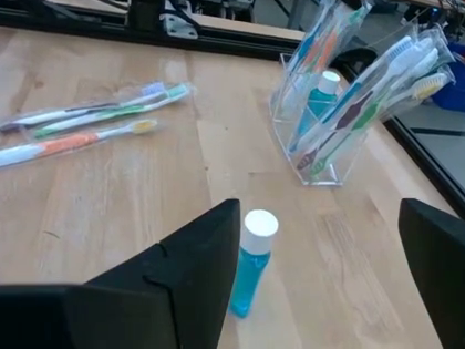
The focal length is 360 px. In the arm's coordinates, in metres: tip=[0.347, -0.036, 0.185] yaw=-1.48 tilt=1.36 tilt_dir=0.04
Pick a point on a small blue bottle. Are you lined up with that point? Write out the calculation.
Small blue bottle: at (259, 228)
Spot straight below the gripper: below the image
Error right in the image ≈ -0.006 m
Error up in the image ≈ 0.082 m
Image right, in the arm's axes = (cos(yaw), sin(yaw)) = (cos(-1.48), sin(-1.48)) = (0.091, -0.996)
Image up, in the arm's axes = (-sin(yaw), cos(yaw)) = (0.996, 0.091)
Move = error right × image right + error up × image up = -0.006 × (0.091, -0.996) + 0.082 × (0.996, 0.091) = (0.081, 0.013) m
Goal = tip + move = (0.347, -0.036) + (0.081, 0.013) = (0.428, -0.023) m
Distance to move = √(0.081² + 0.013²) = 0.082 m
Lined up (within 0.02 m)? 0.082 ≥ 0.02, so no
